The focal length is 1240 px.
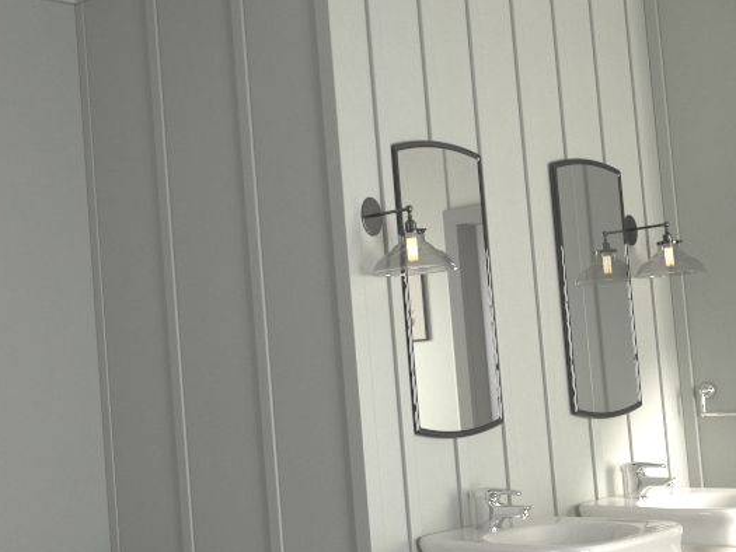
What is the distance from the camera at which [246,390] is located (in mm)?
3728

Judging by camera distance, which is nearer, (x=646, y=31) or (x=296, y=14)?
(x=296, y=14)

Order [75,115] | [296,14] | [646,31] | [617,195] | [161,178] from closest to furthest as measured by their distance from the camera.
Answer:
[296,14], [161,178], [75,115], [617,195], [646,31]

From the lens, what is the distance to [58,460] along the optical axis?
4028mm

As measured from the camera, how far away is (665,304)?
474cm

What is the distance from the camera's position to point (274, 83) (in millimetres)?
3657

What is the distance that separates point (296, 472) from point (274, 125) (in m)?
1.02

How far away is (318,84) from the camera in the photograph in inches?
139

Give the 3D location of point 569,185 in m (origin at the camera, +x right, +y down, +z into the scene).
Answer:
(0.66, -0.30, 4.32)

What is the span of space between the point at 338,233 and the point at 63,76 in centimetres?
136

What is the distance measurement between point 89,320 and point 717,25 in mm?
2470

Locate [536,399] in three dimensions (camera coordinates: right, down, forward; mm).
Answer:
(525, 395, 4064)

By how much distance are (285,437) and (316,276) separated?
0.49 meters

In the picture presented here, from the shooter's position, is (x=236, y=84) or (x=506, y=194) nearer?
(x=236, y=84)

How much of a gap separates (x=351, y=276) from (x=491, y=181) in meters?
0.75

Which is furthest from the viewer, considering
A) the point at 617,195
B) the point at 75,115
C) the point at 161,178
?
the point at 617,195

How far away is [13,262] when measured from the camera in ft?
13.1

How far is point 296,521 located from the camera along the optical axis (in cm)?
359

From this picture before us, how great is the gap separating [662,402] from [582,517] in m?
0.99

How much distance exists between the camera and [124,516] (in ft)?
13.5

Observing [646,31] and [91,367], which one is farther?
[646,31]

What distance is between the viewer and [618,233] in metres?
4.52

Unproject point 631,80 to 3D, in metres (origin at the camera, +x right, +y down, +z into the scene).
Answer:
(0.94, -0.71, 4.73)
